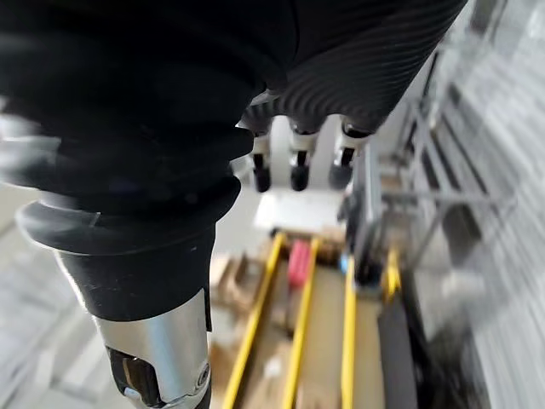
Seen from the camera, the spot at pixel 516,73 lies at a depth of 119 centimeters.
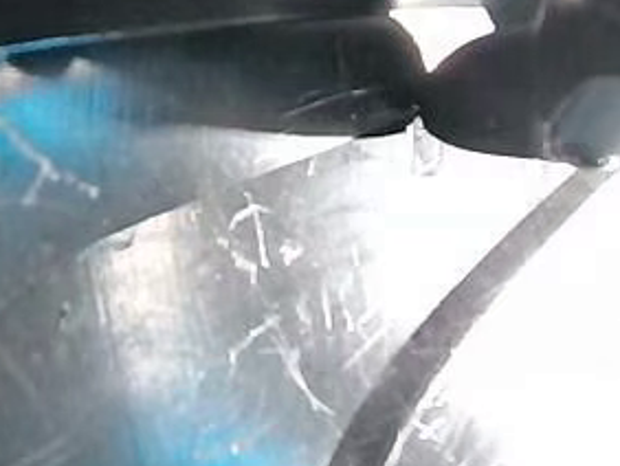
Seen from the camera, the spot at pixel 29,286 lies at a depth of 8 centimeters.
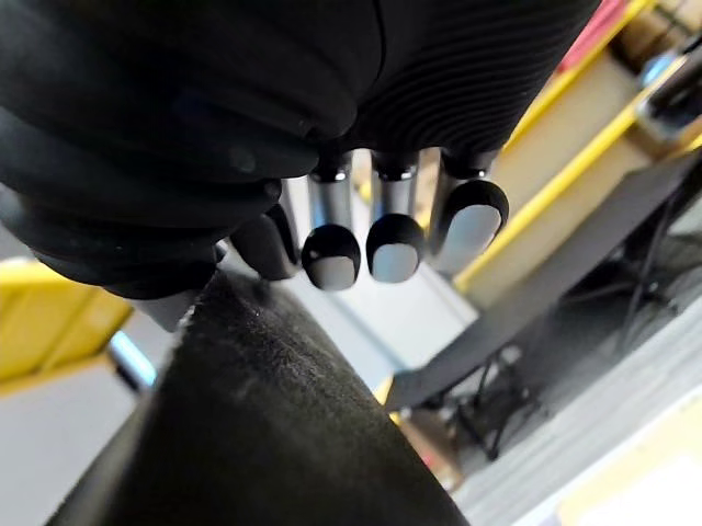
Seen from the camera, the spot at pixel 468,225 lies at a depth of 10 centimeters.
